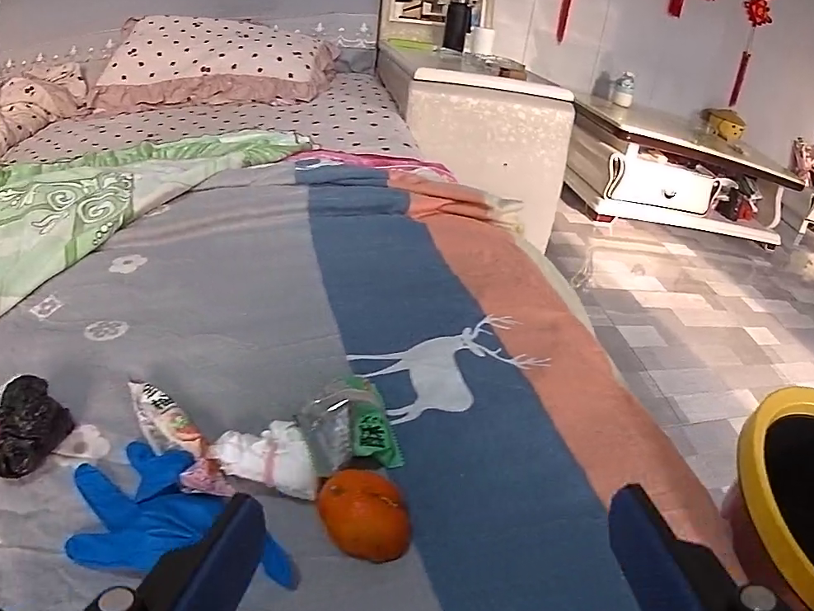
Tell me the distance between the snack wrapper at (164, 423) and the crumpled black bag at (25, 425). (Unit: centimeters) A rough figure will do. 11 centimeters.
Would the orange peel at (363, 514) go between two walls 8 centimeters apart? Yes.
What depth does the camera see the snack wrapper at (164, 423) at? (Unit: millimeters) 317 millimeters.
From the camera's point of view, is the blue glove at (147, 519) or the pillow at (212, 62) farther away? The pillow.
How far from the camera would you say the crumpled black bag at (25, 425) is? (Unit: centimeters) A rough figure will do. 26 centimeters.
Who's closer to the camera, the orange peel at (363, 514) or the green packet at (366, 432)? The orange peel.
